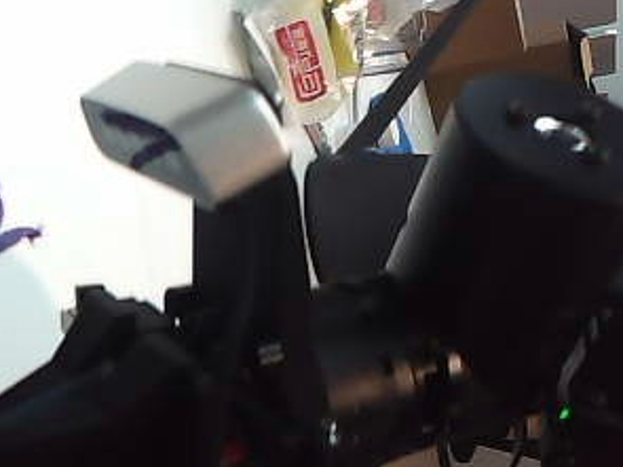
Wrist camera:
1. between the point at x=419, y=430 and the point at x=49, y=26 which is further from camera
the point at x=49, y=26
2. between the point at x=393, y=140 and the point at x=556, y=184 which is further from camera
the point at x=393, y=140
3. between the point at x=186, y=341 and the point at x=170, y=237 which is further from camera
the point at x=170, y=237
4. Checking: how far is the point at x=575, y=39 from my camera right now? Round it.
about 163 cm
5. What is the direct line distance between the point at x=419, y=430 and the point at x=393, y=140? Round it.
about 77 cm
